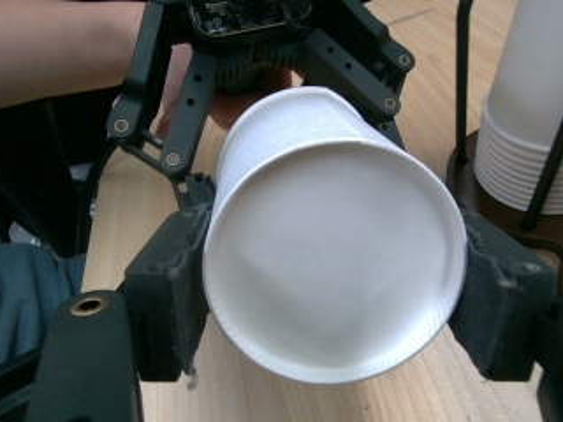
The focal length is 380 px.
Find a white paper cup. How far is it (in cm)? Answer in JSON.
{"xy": [335, 243], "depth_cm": 8.0}
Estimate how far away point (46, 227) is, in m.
0.465
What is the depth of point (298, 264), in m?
0.081
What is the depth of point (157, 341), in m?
0.071
